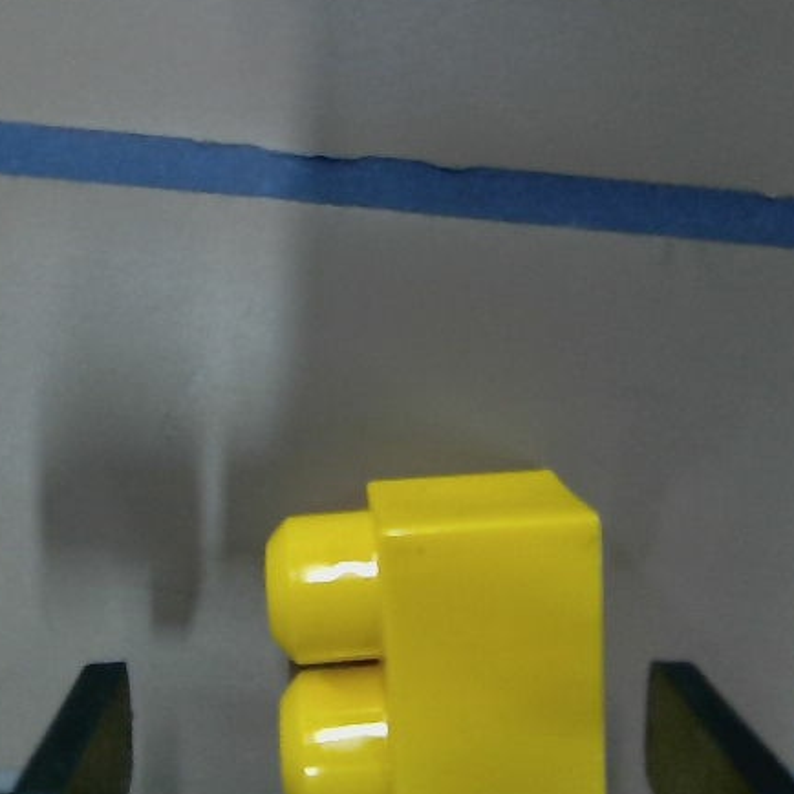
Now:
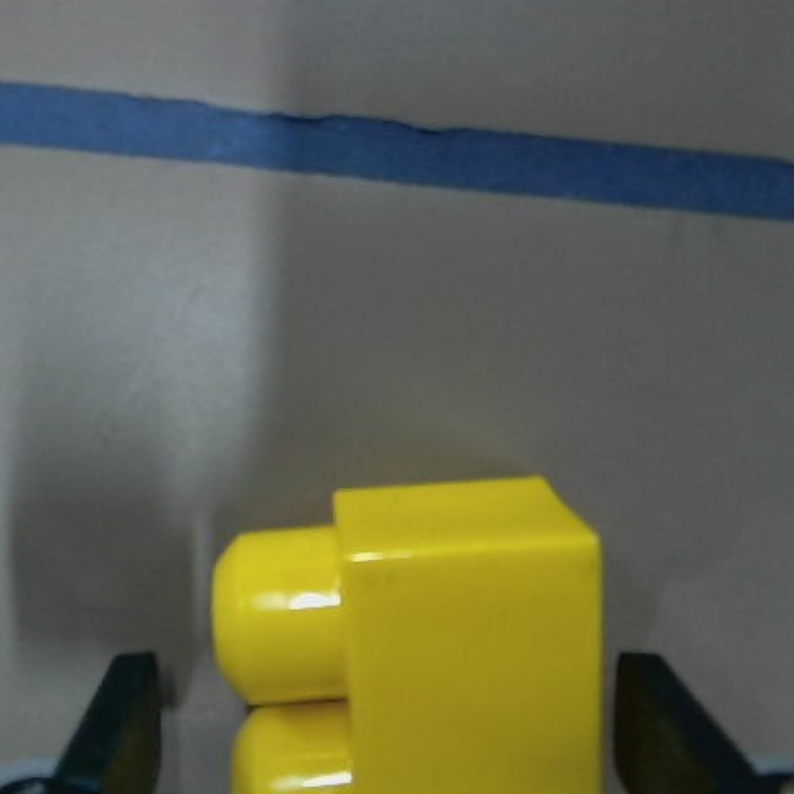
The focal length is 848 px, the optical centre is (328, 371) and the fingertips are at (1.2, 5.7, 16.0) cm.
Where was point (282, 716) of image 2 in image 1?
[325, 675]
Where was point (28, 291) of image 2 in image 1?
[103, 308]
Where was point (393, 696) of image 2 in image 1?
[424, 657]
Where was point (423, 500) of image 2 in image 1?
[446, 487]
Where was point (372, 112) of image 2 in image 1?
[400, 154]
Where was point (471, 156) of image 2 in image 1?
[487, 191]
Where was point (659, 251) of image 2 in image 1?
[652, 272]
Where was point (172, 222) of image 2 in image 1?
[228, 248]
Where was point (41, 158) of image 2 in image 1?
[116, 194]
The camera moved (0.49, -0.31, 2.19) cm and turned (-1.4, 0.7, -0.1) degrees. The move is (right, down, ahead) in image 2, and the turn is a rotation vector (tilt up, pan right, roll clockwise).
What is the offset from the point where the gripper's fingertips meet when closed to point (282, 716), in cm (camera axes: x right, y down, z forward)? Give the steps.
Match in image 1: (325, 675)
Lens distortion: small
Corrected for the turn = (325, 675) rotated by (1.4, -0.7, 0.1) degrees = (314, 652)
Disparity in y = 652 - 716 = -64 px
Pixels from centre = 652 - 371 = 281 px
Depth = (focal length * move down - pixels from centre * move ahead) / disparity = (848 * (-0.31) - 281 * 2.19) / (-64) = (-262.88 - 615.39) / (-64) = -878.27 / (-64) = 13.7 cm
Right of the camera = (x - centre x) * depth / focal length = (282 - 328) * 13.7 / 848 = -0.7 cm
Down from the camera = (y - centre y) * depth / focal length = (716 - 371) * 13.7 / 848 = 5.6 cm
From the fingertips = (right, down, depth) - fingertips = (-0.7, 5.6, 13.7) - (1.2, 5.7, 16.0) = (-1.9, -0.1, -2.3) cm
Would the fingertips close on that exact spot? yes
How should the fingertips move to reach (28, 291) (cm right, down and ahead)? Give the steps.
Match in image 1: (103, 308)
Lens distortion: small
Corrected for the turn = (103, 308) rotated by (1.4, -0.7, 0.1) degrees = (92, 286)
Disparity in x = 92 - 28 = 64 px
Pixels from centre = 92 - 328 = -236 px
Depth = (focal length * move right - pixels from centre * move ahead) / disparity = (848 * 0.49 - (-236) * 2.19) / 64 = (415.52 - (-516.84)) / 64 = 932.36 / 64 = 14.6 cm
Right of the camera = (x - centre x) * depth / focal length = (28 - 328) * 14.6 / 848 = -5.2 cm
Down from the camera = (y - centre y) * depth / focal length = (291 - 371) * 14.6 / 848 = -1.4 cm
From the fingertips = (right, down, depth) - fingertips = (-5.2, -1.4, 14.6) - (1.2, 5.7, 16.0) = (-6.4, -7.1, -1.4) cm
Would the fingertips close on that exact spot? no
